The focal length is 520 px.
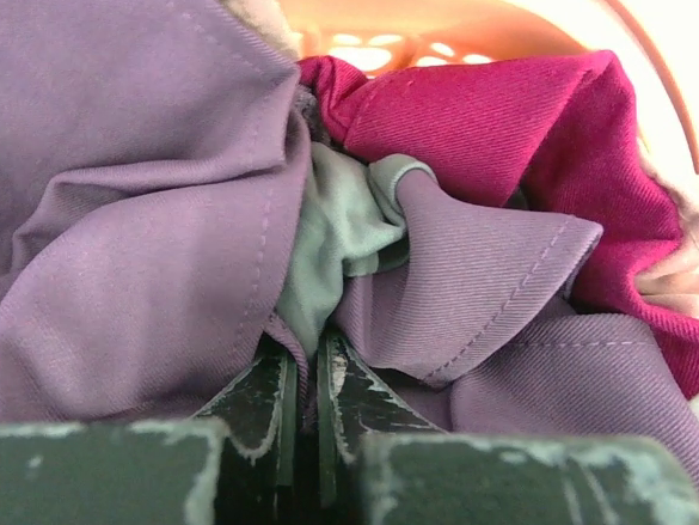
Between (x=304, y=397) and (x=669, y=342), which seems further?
(x=669, y=342)

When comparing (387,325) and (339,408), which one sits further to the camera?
(387,325)

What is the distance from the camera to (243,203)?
10.1 centimetres

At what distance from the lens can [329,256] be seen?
115 millimetres

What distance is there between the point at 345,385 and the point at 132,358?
43 millimetres

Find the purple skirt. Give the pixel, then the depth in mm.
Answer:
[102, 212], 107 mm

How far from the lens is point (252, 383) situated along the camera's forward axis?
0.09 metres

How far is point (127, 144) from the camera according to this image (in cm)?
10.8

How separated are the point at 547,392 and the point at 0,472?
105 mm

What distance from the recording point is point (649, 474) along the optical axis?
33 mm

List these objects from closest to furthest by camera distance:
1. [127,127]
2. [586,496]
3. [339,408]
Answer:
1. [586,496]
2. [339,408]
3. [127,127]

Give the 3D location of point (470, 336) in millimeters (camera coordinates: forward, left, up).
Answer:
(106, -24, -15)

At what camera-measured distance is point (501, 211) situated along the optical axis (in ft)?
0.36

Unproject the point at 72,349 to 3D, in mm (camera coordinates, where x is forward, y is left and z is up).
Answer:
(97, 54, -17)

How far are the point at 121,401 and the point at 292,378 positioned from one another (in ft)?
0.11

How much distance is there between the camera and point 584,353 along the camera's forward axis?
11.1 cm

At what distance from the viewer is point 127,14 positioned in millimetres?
94

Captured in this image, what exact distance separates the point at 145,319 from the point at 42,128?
1.90 inches
